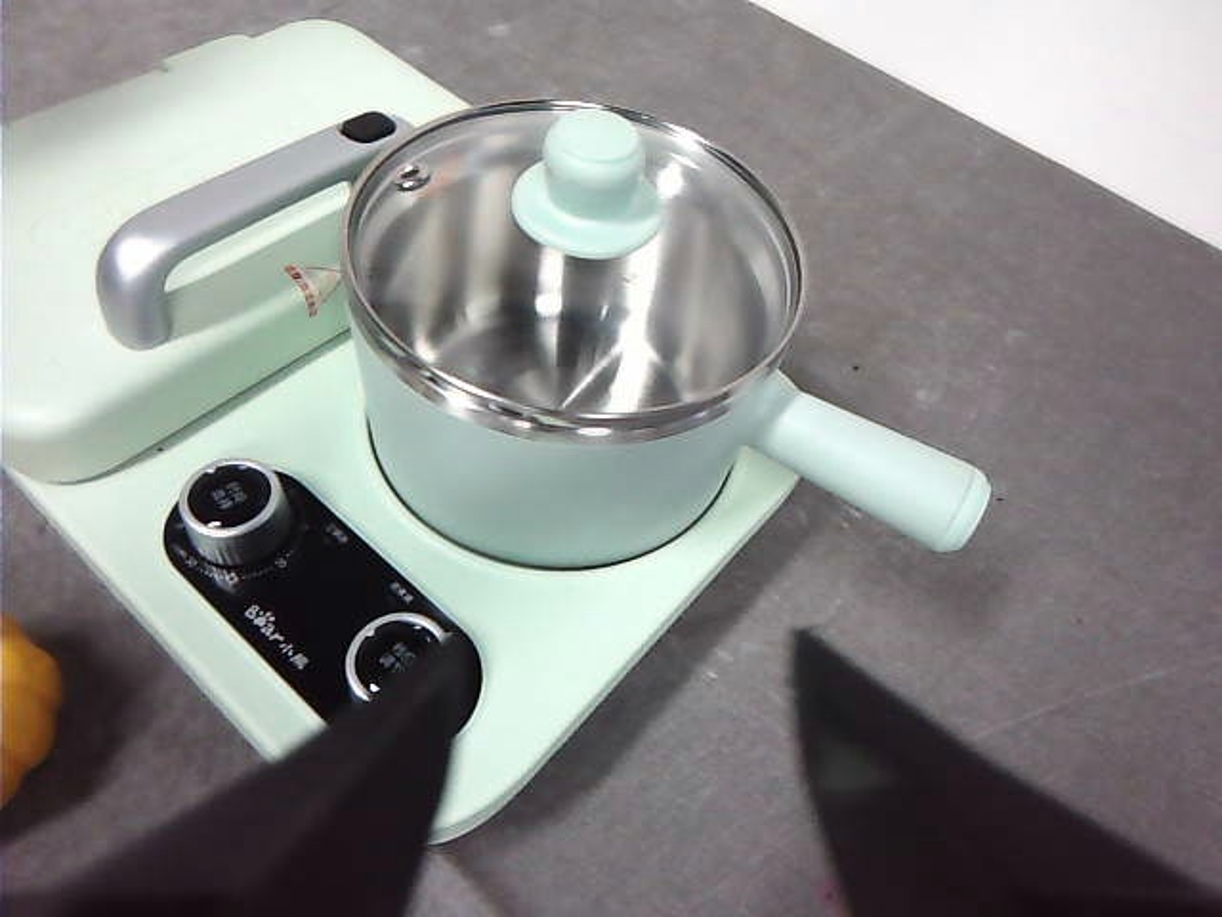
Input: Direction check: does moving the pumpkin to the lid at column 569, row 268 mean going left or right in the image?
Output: right
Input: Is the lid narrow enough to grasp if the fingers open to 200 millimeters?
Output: yep
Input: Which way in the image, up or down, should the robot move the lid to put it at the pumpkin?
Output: down
